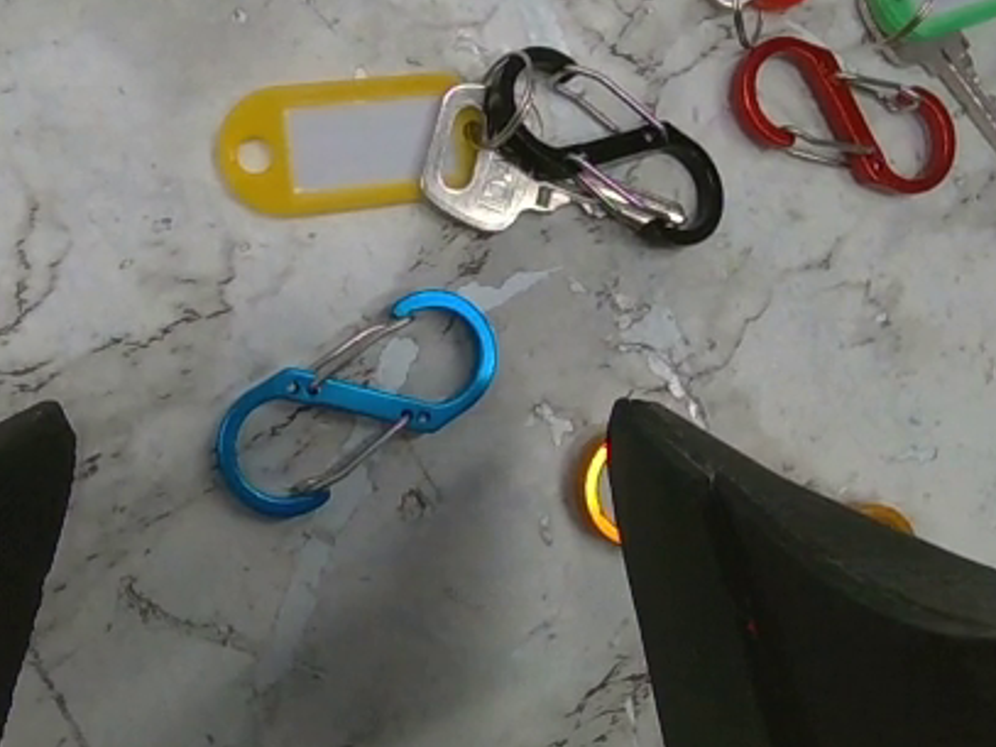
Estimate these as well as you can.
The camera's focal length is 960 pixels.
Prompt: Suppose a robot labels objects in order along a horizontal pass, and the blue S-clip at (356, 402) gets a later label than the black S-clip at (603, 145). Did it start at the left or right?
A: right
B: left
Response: A

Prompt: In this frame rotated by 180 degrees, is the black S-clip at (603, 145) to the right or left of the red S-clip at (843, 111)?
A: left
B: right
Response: B

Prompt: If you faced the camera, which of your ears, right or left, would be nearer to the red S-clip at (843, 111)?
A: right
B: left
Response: B

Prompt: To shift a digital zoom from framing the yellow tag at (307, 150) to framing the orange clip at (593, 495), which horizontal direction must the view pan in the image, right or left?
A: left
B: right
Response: B

